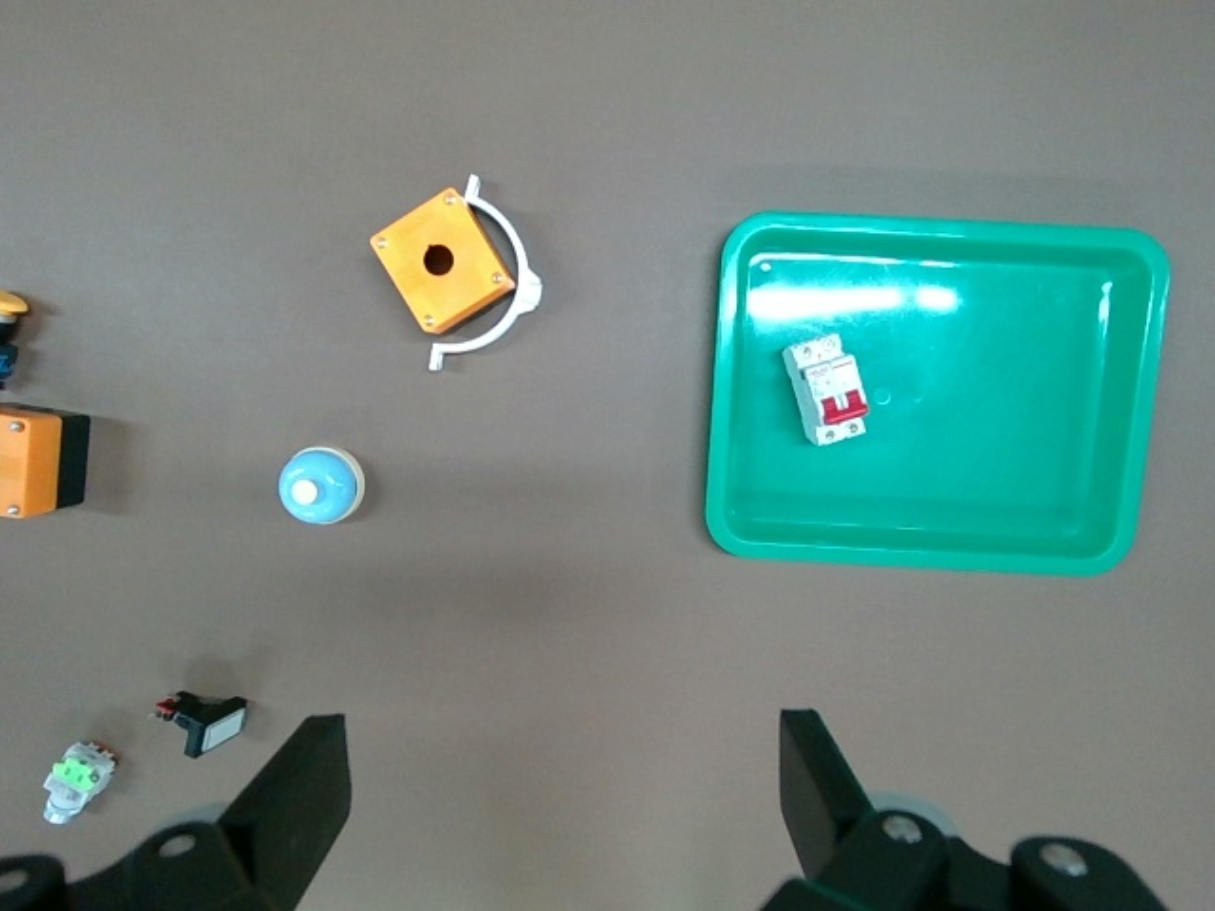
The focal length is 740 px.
The green tray — how wide is it in reality? Use a full sentence.
=> The estimated width of the green tray is 331 mm.
What's the z-distance of the green tray from the camera? Use a full sentence.
=> The distance between the camera and the green tray comes out to 573 mm.
